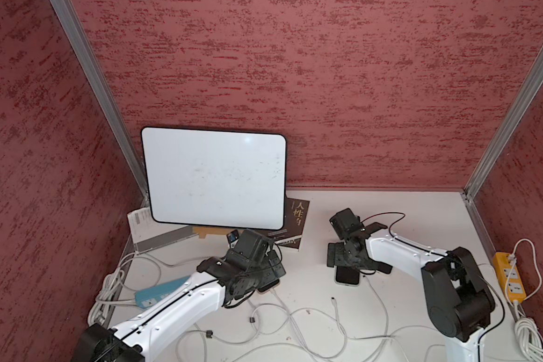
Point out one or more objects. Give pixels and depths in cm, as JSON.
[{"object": "yellow power strip", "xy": [509, 276], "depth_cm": 95.7}, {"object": "white board black frame", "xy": [195, 177], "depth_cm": 100.7}, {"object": "grey flat box", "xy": [148, 236], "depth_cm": 109.1}]
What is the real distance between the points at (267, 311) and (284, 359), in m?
0.136
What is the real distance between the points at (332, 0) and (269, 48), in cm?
19.0
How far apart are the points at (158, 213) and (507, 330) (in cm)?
105.6
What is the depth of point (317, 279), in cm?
99.2
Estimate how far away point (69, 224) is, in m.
0.850
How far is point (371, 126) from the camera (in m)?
1.067
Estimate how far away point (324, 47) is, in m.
0.875
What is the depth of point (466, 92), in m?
0.981
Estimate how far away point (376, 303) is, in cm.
95.9
